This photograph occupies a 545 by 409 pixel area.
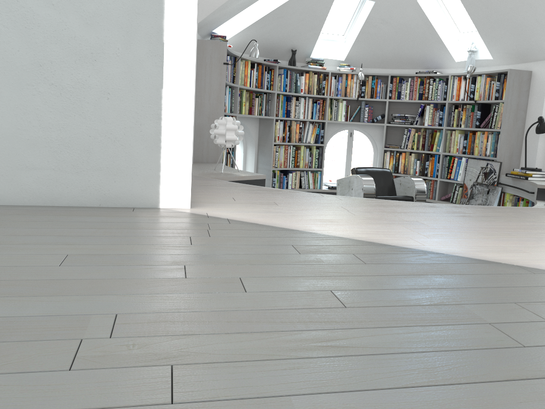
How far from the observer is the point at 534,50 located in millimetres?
5905

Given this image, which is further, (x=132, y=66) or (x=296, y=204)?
(x=296, y=204)

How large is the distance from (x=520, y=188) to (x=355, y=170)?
6.36ft

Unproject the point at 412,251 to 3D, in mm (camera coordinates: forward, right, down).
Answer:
(1938, 576, 252)

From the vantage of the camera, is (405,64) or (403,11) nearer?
(403,11)

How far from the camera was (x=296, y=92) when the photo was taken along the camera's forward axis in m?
7.32

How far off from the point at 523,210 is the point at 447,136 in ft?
13.2

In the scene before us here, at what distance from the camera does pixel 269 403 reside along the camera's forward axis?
827 millimetres

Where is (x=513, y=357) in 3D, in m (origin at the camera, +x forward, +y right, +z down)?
(1.06, 0.54, 0.37)

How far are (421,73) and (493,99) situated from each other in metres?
1.20

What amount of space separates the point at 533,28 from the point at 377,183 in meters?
2.55

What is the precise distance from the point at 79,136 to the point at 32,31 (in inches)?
21.4

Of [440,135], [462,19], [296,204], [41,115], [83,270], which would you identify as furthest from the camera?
[462,19]

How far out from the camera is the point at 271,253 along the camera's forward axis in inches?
70.2

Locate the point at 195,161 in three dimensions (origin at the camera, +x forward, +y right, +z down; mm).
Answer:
(5410, -888, -329)

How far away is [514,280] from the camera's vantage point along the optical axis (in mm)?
1623

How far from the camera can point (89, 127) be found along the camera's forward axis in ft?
7.92

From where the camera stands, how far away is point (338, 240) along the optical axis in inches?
80.5

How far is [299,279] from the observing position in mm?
1500

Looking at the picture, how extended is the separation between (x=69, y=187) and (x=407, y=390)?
2058mm

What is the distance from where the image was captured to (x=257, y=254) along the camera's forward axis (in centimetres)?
177

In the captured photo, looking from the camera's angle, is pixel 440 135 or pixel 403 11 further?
pixel 440 135

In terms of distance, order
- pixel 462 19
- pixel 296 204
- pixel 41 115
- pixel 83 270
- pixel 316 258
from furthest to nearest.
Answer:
pixel 462 19 → pixel 296 204 → pixel 41 115 → pixel 316 258 → pixel 83 270
